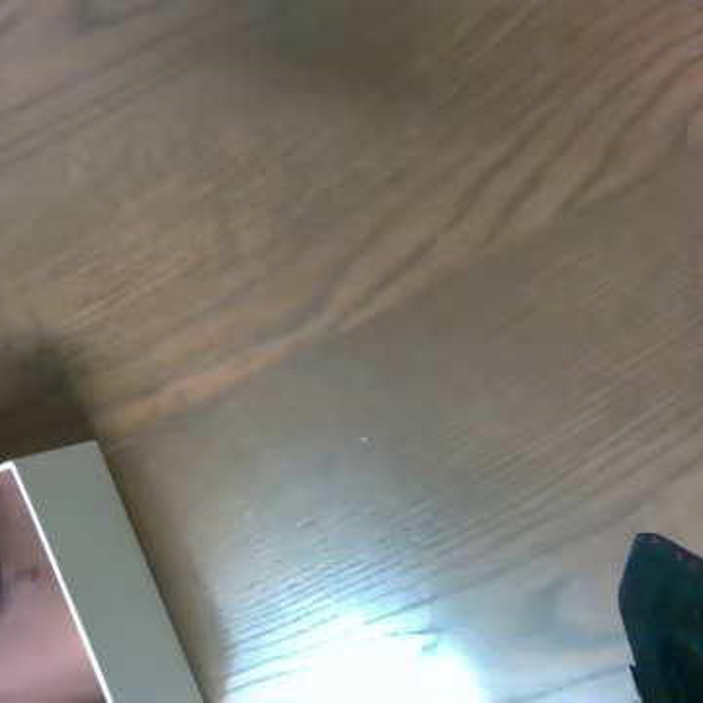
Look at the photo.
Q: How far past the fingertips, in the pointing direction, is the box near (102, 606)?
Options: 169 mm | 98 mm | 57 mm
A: 169 mm
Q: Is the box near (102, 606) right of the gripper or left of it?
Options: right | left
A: left
